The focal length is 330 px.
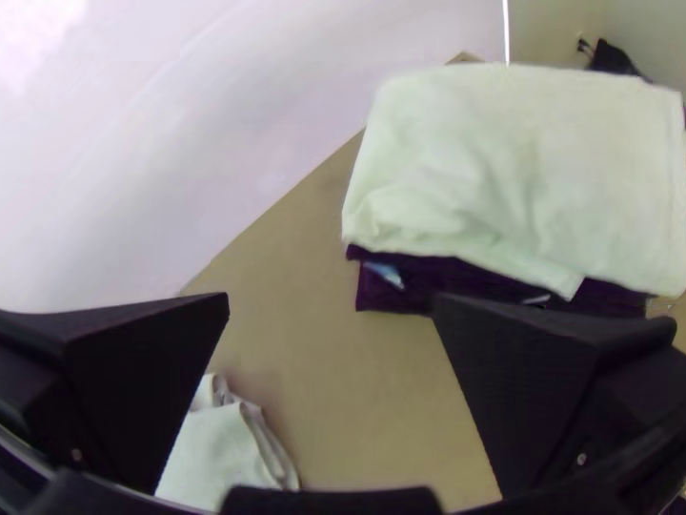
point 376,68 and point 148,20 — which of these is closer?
point 148,20

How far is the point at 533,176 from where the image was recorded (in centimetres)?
20.6

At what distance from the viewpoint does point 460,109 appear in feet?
0.759

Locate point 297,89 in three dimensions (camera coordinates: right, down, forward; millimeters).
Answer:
(-73, -269, 474)

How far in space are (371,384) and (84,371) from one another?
33.5 centimetres

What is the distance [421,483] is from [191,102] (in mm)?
567

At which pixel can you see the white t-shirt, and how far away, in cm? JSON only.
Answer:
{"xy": [228, 453], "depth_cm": 36.9}

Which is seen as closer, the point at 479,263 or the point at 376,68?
the point at 479,263

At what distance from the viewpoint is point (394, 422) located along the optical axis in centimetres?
32.2

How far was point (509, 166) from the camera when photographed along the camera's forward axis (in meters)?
0.212

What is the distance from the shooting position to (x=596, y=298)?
213 millimetres

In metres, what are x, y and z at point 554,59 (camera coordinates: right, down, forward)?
(0.781, -0.681, 0.833)

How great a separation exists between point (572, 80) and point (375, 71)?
1.324 feet

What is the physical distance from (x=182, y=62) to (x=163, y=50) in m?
0.035

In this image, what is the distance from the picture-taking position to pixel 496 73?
22.9 centimetres

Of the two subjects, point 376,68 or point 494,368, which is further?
point 376,68

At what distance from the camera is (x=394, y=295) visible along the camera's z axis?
31.5 centimetres

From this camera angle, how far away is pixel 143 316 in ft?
0.201
